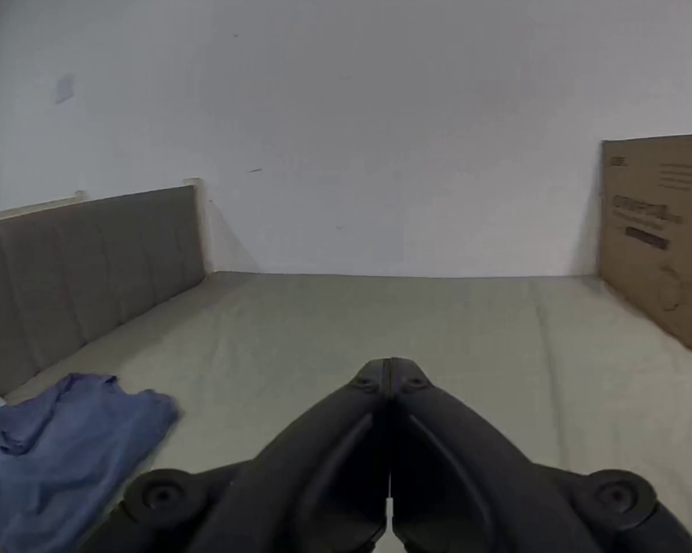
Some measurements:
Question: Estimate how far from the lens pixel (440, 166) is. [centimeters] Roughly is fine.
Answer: ~99 cm

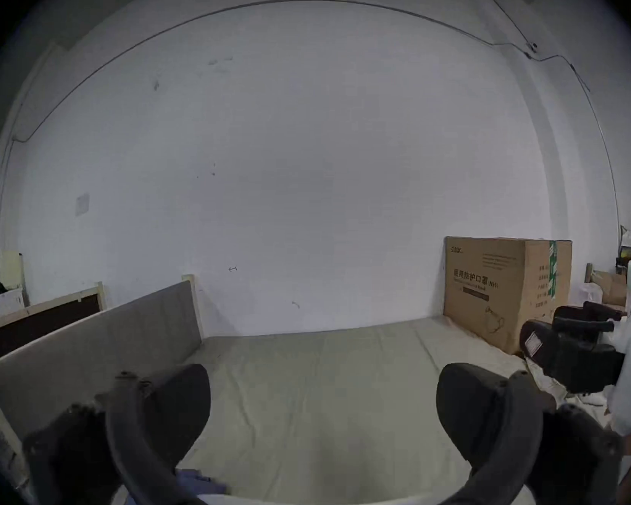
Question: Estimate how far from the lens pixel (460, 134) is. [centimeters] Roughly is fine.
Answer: ~112 cm

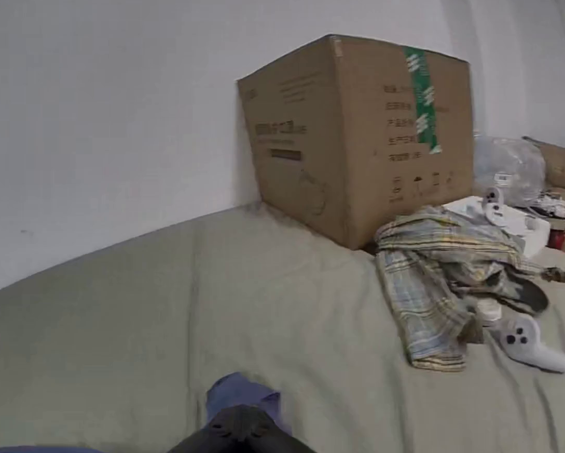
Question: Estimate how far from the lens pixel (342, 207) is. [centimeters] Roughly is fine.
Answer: ~70 cm

